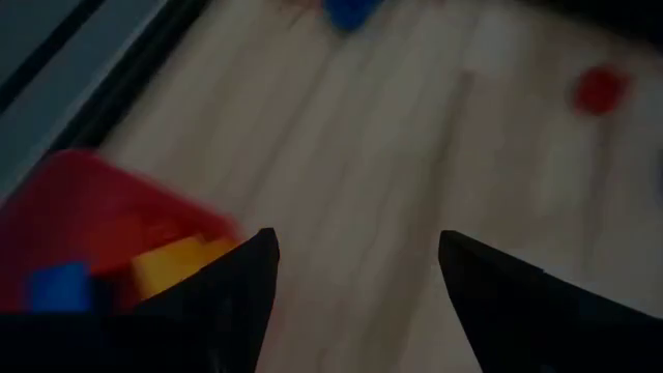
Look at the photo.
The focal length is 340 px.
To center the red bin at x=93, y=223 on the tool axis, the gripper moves 17.1cm to the left and 4.2cm down.
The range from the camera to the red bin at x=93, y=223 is 22.2cm.
